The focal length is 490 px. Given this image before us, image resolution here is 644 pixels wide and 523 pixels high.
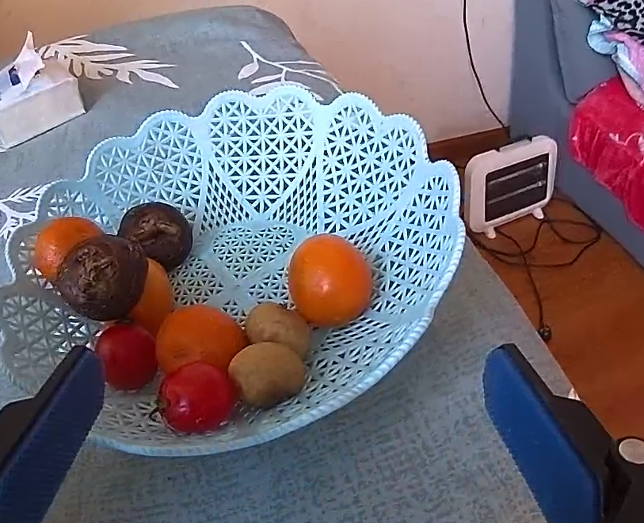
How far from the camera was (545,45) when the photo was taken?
127.6cm

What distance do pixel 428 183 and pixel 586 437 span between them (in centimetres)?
15.6

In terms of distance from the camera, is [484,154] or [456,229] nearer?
[456,229]

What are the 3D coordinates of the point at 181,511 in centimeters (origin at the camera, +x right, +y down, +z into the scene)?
(-5.2, 9.7, 16.4)

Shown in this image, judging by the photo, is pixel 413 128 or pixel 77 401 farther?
pixel 413 128

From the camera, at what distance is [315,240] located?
0.711 feet

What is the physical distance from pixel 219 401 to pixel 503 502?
108mm

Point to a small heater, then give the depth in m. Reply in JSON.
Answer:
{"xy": [513, 181], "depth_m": 1.310}

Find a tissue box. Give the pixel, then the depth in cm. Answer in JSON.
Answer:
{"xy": [34, 98], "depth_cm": 38.5}

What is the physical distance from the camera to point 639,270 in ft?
3.878

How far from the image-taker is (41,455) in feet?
0.248

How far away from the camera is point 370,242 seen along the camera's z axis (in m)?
0.243

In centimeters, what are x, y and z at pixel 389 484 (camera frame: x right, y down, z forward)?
(2.5, 8.1, 16.3)

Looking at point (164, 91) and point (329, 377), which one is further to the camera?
point (164, 91)

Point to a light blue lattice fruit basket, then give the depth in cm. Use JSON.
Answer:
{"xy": [280, 142], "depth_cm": 28.3}

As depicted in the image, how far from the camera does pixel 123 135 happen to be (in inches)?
15.13

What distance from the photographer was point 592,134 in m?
1.188

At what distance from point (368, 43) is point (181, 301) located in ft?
4.100

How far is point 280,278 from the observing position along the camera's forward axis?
0.247 m

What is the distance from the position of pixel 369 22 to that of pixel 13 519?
4.604 ft
